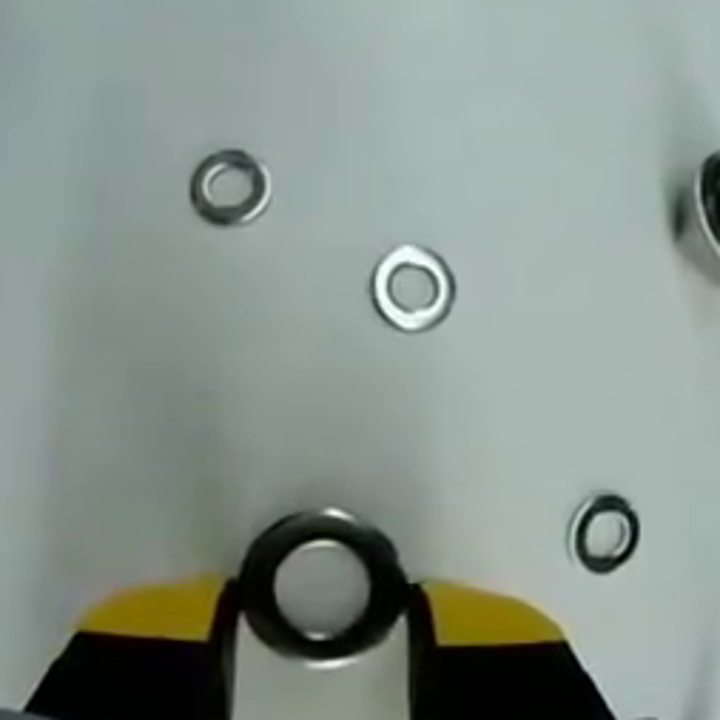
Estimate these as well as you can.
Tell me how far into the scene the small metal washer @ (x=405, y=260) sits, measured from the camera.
13.7 centimeters

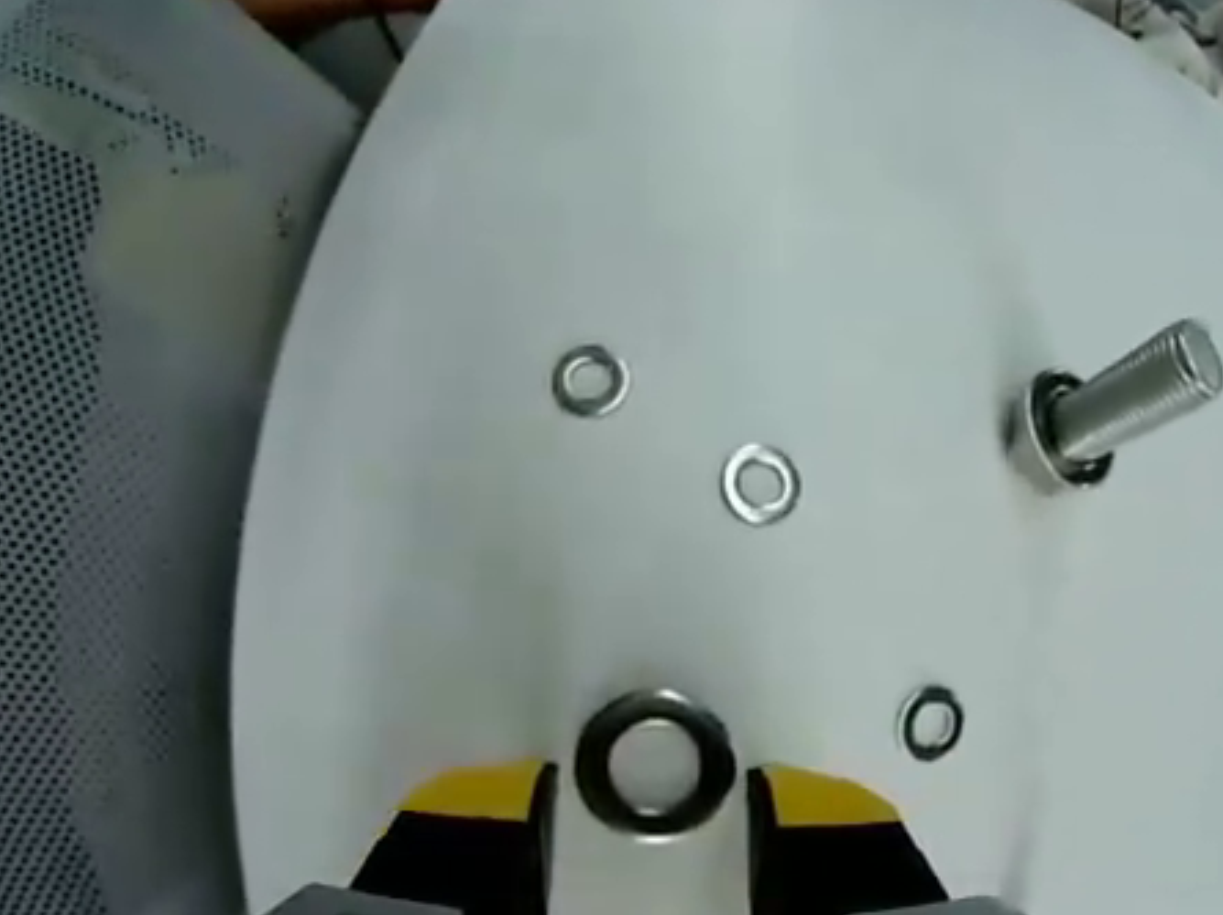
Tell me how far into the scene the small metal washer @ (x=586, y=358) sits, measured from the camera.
14.5 centimeters

